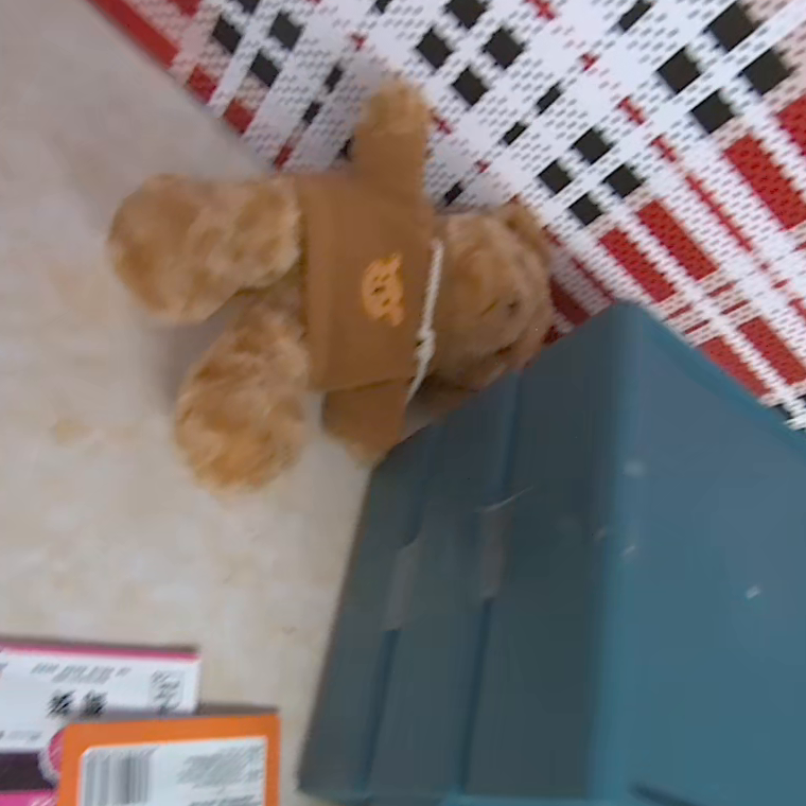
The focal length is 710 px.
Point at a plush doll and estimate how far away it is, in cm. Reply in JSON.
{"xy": [382, 295], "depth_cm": 42.6}
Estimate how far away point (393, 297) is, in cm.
43.2
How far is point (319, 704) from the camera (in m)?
0.413
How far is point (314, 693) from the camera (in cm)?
41.8
